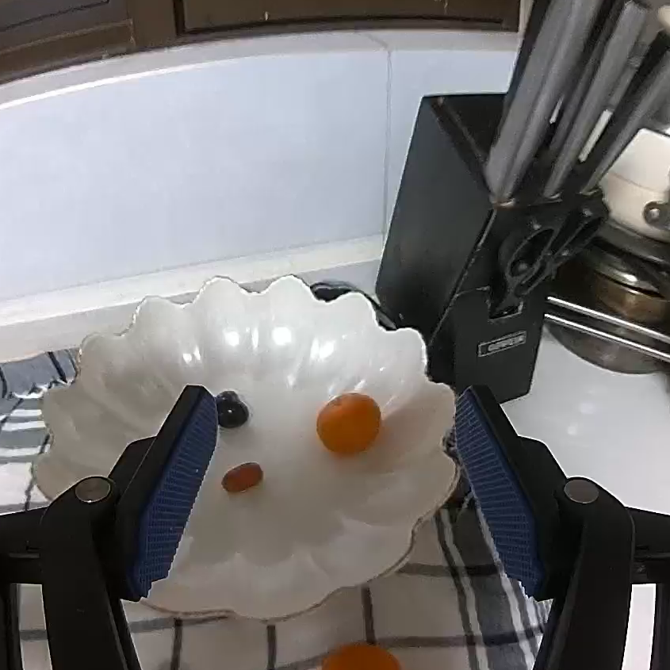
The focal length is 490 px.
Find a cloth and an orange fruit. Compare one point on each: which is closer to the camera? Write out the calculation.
Cloth: pixel (463, 630), depth ~ 22.8 cm
Orange fruit: pixel (349, 423), depth ~ 32.4 cm
Depths: 22.8 < 32.4
Answer: cloth
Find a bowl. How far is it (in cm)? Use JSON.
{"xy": [327, 522], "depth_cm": 29.0}
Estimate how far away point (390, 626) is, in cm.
23.5
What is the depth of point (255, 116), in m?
0.39
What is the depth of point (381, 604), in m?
0.25
